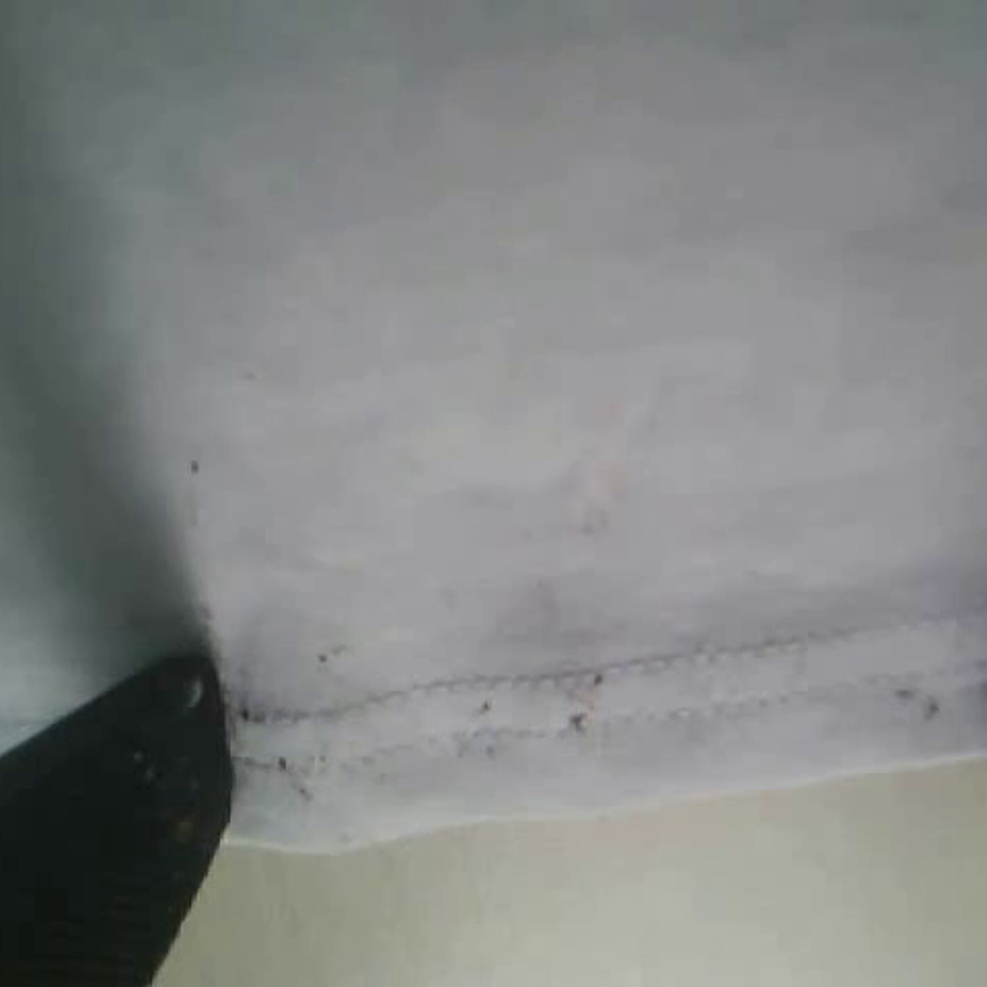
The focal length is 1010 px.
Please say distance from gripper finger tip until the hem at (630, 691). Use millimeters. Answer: 4 mm
